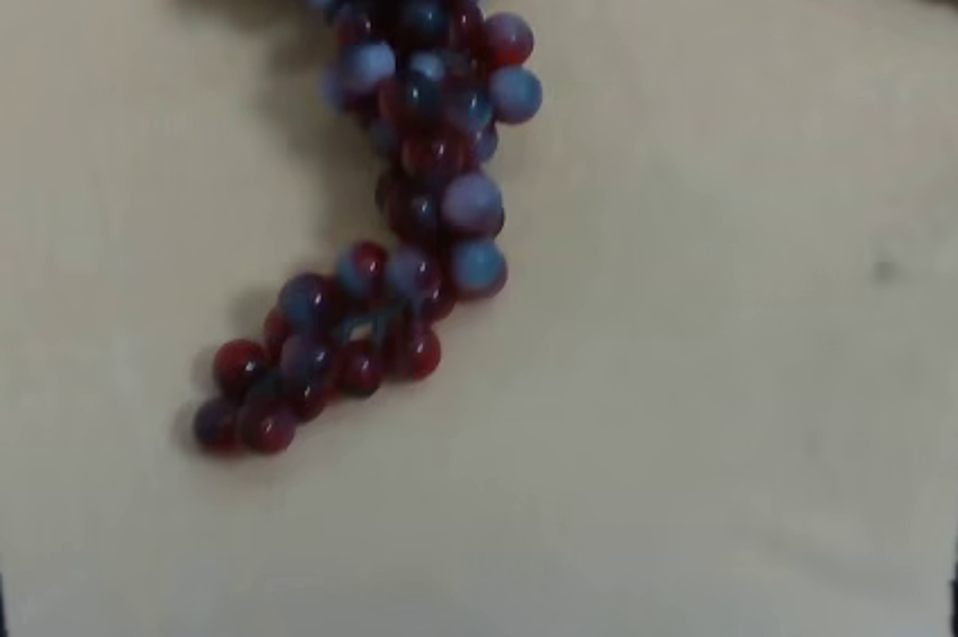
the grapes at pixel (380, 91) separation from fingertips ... 30.8 centimeters
